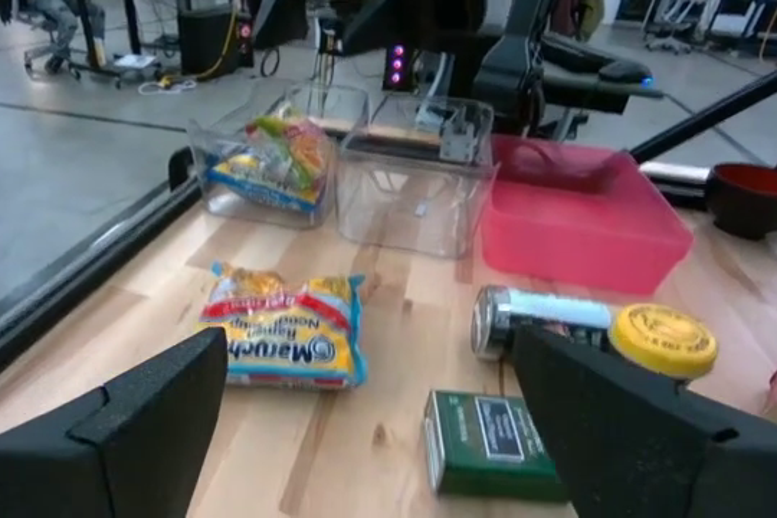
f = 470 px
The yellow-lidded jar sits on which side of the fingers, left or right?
right
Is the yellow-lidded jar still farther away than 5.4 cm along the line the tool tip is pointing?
yes
